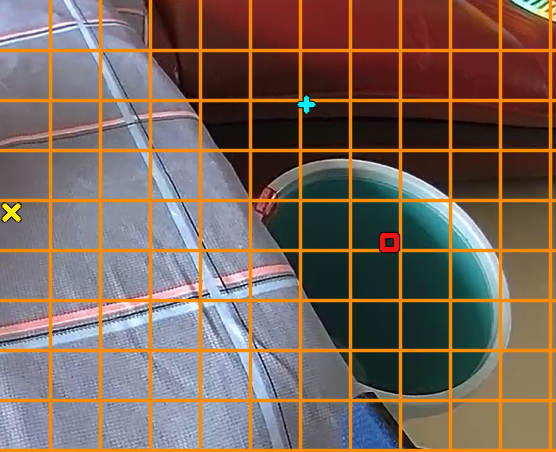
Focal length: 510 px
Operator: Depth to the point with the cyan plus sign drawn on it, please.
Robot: 703 millimetres
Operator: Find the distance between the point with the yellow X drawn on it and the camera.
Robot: 270 millimetres
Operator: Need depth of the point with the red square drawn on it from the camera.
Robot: 503 millimetres
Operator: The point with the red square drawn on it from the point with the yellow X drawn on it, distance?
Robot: 358 millimetres
